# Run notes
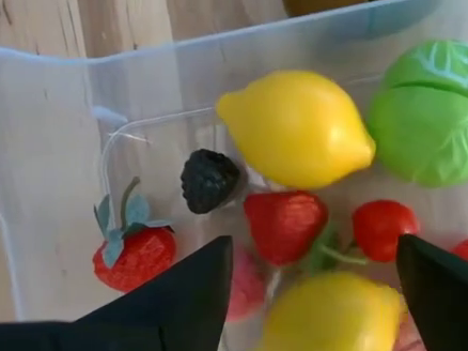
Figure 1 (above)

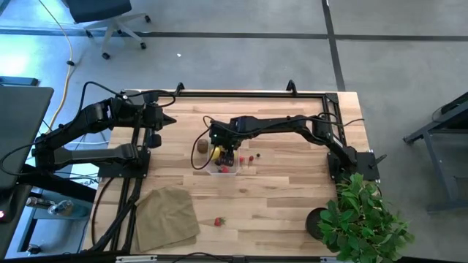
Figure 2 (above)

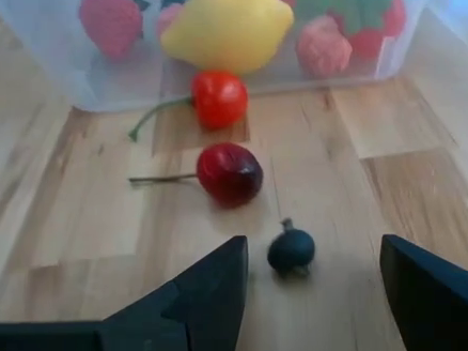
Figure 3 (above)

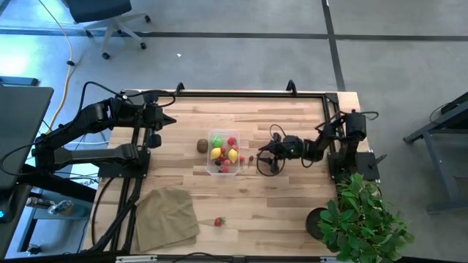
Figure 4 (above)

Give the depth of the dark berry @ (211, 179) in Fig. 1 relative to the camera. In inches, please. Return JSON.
{"answer_in": 5.6}
